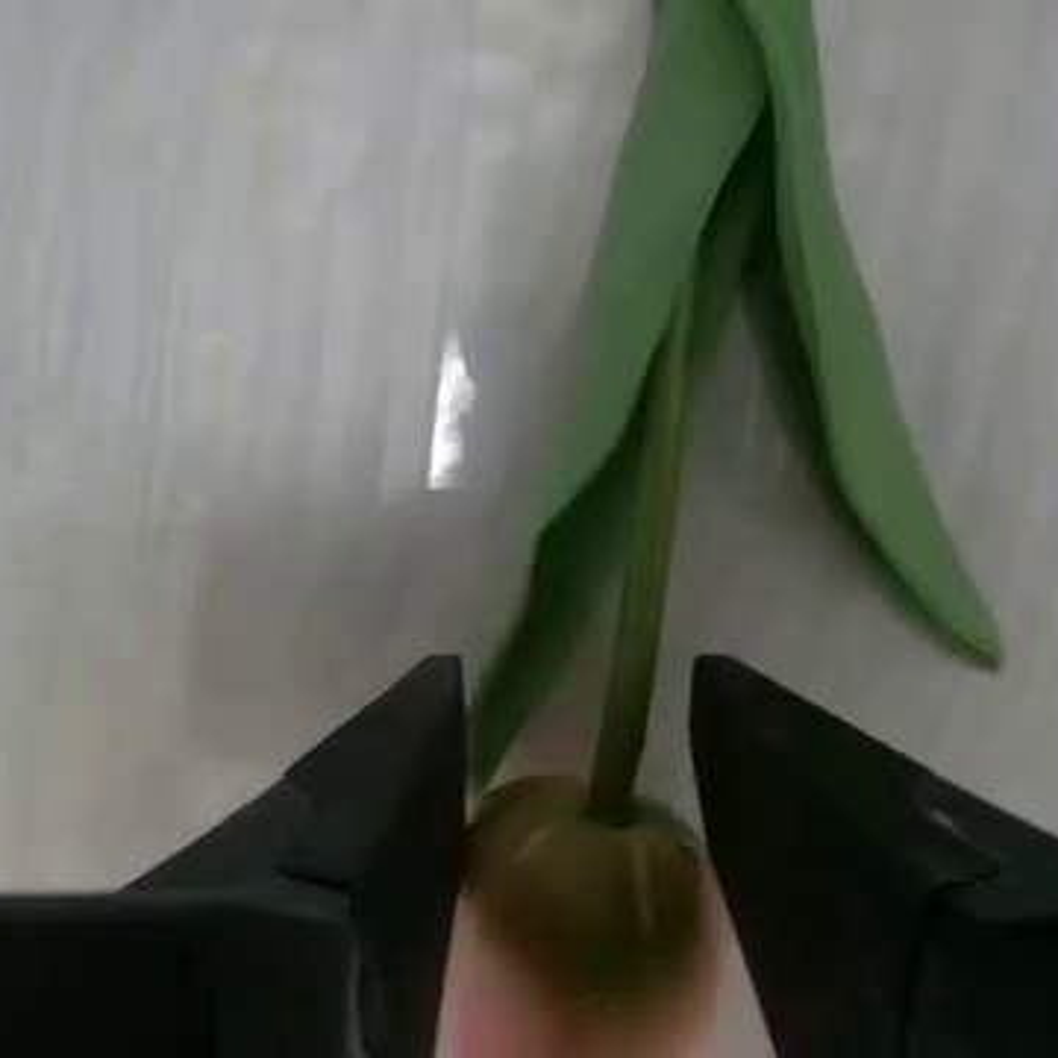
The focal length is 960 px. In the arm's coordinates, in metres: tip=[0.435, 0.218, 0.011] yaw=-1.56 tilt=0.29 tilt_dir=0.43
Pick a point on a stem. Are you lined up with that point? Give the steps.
Stem: at (645, 559)
Spot straight below the gripper: (581, 692)
Offset right in the image ≈ 0.007 m
Offset up in the image ≈ 0.017 m
Image right, in the arm's axes = (cos(yaw), sin(yaw)) = (cos(-1.56), sin(-1.56)) = (0.011, -1.000)
Image up, in the arm's axes = (-sin(yaw), cos(yaw)) = (1.000, 0.011)
Move = offset right · image right + offset up · image up = 0.007 · (0.011, -1.000) + 0.017 · (1.000, 0.011) = (0.017, -0.007) m
New position = tip + move = (0.435, 0.218) + (0.017, -0.007) = (0.452, 0.211) m
Length of the move = √(0.017² + (-0.007)²) = 0.018 m
Lined up (within 0.02 m)? 0.018 < 0.02, so yes
